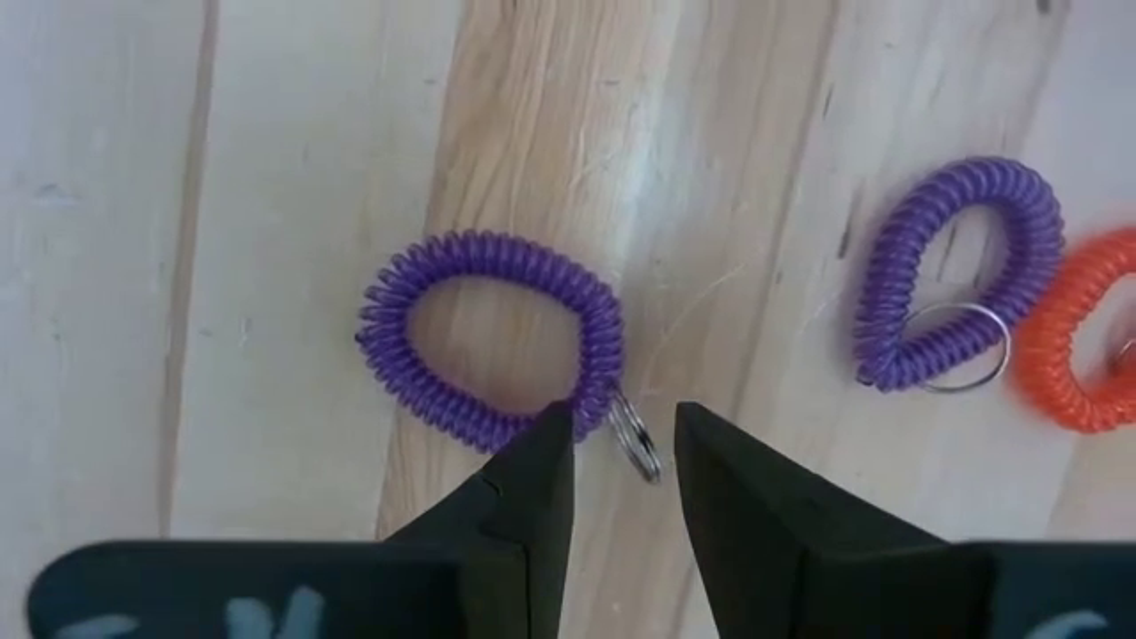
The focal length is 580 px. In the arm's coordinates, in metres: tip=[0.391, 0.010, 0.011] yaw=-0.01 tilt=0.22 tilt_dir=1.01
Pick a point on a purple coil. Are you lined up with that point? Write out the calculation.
Purple coil: pixel (1000, 183)
Going straight down, the gripper lands at: (609, 394)
Error right in the image ~ 0.089 m
Error up in the image ~ 0.046 m
Image right, in the arm's axes = (cos(yaw), sin(yaw)) = (cos(-0.01), sin(-0.01)) = (1.000, -0.010)
Image up, in the arm's axes = (-sin(yaw), cos(yaw)) = (0.010, 1.000)
Move = error right * image right + error up * image up = 0.089 * (1.000, -0.010) + 0.046 * (0.010, 1.000) = (0.089, 0.045) m
New position = tip + move = (0.391, 0.010) + (0.089, 0.045) = (0.480, 0.055) m
Length of the move = sqrt(0.089**2 + 0.045**2) = 0.100 m
Lined up (within 0.02 m)? 0.100 >= 0.02, so no
